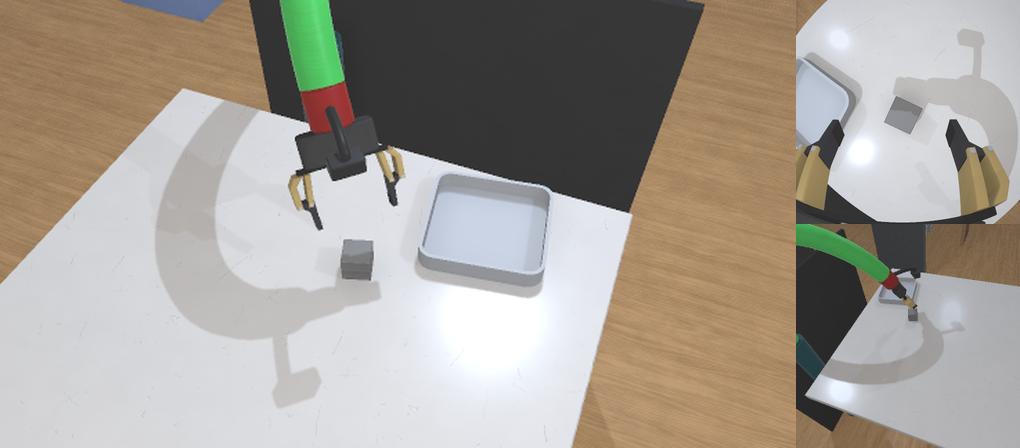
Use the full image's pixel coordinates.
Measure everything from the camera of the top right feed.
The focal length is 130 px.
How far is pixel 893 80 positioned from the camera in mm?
216

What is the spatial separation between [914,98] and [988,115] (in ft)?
0.48

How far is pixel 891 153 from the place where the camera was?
225mm

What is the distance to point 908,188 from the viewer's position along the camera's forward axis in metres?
0.23

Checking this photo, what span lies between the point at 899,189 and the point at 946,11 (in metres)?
0.38

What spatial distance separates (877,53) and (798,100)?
0.20 metres

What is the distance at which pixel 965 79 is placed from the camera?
215mm

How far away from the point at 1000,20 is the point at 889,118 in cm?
33.9

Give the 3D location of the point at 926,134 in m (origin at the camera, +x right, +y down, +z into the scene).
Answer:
(0.033, 0.040, 0.222)

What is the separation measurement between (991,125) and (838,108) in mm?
294

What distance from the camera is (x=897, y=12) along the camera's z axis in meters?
0.20

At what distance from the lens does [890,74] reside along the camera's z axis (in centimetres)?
21.5

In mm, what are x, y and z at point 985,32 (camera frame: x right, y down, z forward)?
(165, -169, 206)

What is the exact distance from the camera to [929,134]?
0.729 ft

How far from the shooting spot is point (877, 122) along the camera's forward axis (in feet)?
0.72

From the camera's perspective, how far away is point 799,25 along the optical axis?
3.330 feet

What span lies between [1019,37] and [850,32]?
1.304 ft

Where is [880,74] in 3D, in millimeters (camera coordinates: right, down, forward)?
(-48, -65, 215)
